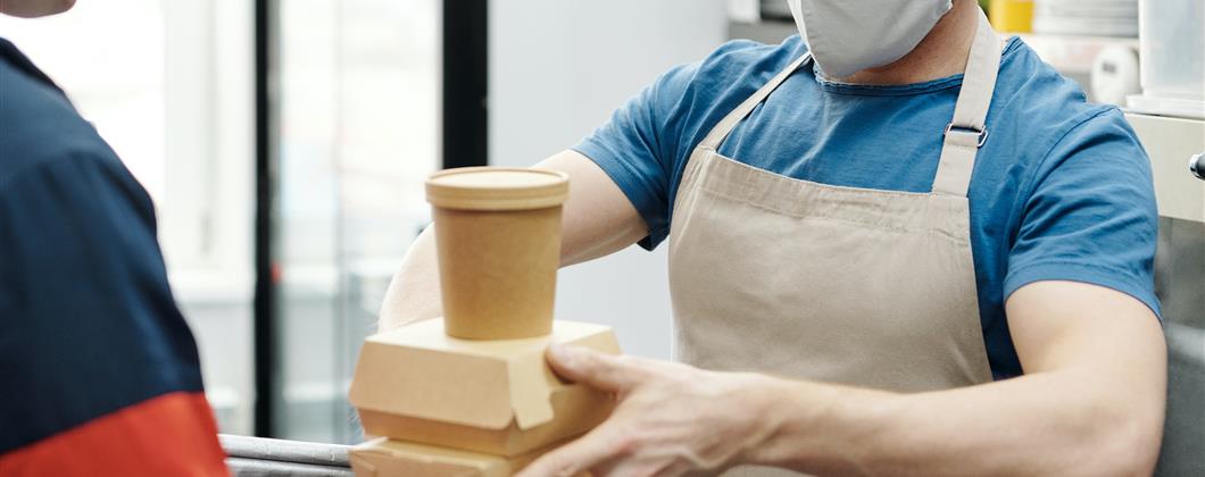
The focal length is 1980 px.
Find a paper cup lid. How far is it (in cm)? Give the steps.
Location: (497, 187)
Edge pixels: (426, 190), (567, 187)
Apparent size = sqrt((567 - 426)**2 + (190 - 187)**2) = 141 px
Actual size ~ 9.7 cm
Depth = focal length * actual size / apparent size = 1980 * 9.7 / 141 = 136.2 cm
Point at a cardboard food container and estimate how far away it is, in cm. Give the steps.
Location: (476, 390)
Edge pixels: (354, 386), (614, 399)
Apparent size = sqrt((614 - 354)**2 + (399 - 386)**2) = 260 px
Actual size ~ 17.9 cm
Depth = focal length * actual size / apparent size = 1980 * 17.9 / 260 = 136.3 cm
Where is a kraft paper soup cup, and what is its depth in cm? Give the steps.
Location: (498, 249)
Edge pixels: (497, 167), (498, 339)
Apparent size = sqrt((498 - 497)**2 + (339 - 167)**2) = 172 px
Actual size ~ 11.8 cm
Depth = focal length * actual size / apparent size = 1980 * 11.8 / 172 = 135.8 cm
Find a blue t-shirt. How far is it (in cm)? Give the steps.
Location: (891, 142)
Edge pixels: (626, 103), (1157, 215)
Apparent size = sqrt((1157 - 626)**2 + (215 - 103)**2) = 543 px
Actual size ~ 47.1 cm
Depth = focal length * actual size / apparent size = 1980 * 47.1 / 543 = 171.7 cm
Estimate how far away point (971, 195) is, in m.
1.67
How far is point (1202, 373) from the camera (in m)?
1.77
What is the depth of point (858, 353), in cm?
169.0
